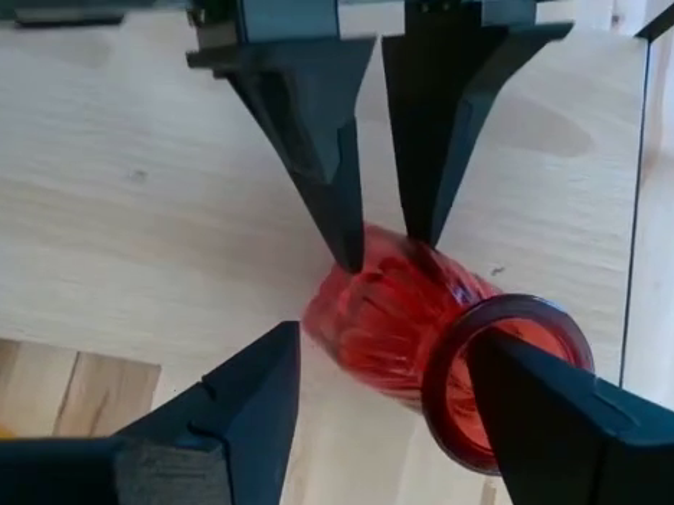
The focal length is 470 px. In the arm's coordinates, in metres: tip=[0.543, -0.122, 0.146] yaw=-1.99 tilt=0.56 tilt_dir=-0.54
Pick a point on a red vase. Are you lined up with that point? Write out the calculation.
Red vase: pixel (396, 317)
Spot straight below the gripper: (370, 343)
Offset right in the picture ≈ 0.008 m
Offset up in the picture ≈ 0.008 m
Picture right, in the arm's axes = (cos(yaw), sin(yaw)) = (cos(-1.99), sin(-1.99)) = (-0.407, -0.913)
Picture up, in the arm's axes = (-sin(yaw), cos(yaw)) = (0.913, -0.407)
Move = offset right * picture right + offset up * picture up = 0.008 * (-0.407, -0.913) + 0.008 * (0.913, -0.407) = (0.004, -0.011) m
New position = tip + move = (0.543, -0.122) + (0.004, -0.011) = (0.547, -0.133) m
Length of the move = sqrt(0.004^2 + (-0.011)^2) = 0.012 m
Lined up (within 0.02 m)? 0.012 < 0.02, so yes
